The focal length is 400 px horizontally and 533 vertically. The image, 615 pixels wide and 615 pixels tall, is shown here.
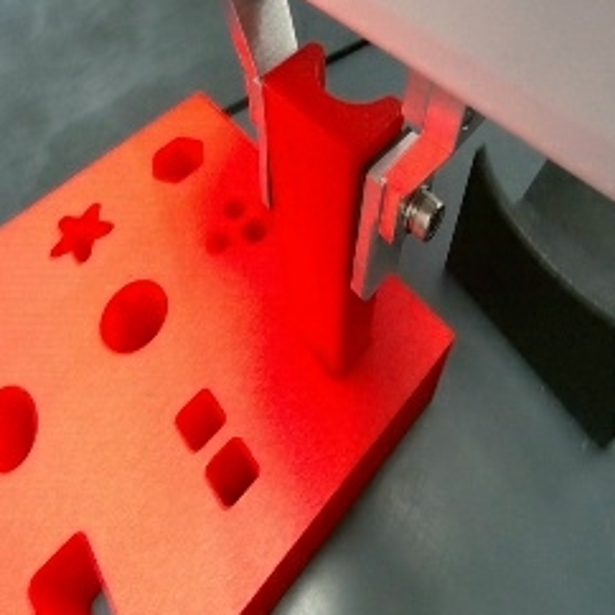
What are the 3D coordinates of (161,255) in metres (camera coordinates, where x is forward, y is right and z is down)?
(0.226, -0.084, -0.022)

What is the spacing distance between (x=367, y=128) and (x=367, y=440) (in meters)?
0.102

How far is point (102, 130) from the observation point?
32.0 cm

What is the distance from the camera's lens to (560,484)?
0.208 metres

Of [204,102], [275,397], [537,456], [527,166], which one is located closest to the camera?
[275,397]

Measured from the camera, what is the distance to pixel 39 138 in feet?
0.998

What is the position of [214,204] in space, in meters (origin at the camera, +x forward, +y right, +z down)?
(0.243, -0.057, -0.047)

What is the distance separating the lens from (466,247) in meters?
0.244

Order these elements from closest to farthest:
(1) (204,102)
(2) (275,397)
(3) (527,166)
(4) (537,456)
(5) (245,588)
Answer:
1. (5) (245,588)
2. (2) (275,397)
3. (4) (537,456)
4. (1) (204,102)
5. (3) (527,166)

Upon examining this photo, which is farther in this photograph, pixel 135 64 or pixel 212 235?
pixel 135 64

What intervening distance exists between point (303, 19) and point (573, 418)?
32.8cm

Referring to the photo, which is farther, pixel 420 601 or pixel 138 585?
pixel 420 601

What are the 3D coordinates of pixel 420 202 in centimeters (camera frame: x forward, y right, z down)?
(10.6, 3.0, -2.1)

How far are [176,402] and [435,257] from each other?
7.38 inches

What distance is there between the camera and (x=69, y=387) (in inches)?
7.54

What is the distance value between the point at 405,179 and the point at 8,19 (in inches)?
13.29

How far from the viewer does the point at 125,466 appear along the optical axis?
17.2 centimetres

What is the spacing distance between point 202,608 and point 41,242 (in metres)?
0.190

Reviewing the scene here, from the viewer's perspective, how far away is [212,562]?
0.154 meters

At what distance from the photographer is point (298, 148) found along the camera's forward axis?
0.127 m

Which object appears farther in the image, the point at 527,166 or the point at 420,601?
the point at 527,166

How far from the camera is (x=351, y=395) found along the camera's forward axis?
183 millimetres

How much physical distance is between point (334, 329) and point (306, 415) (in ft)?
0.119
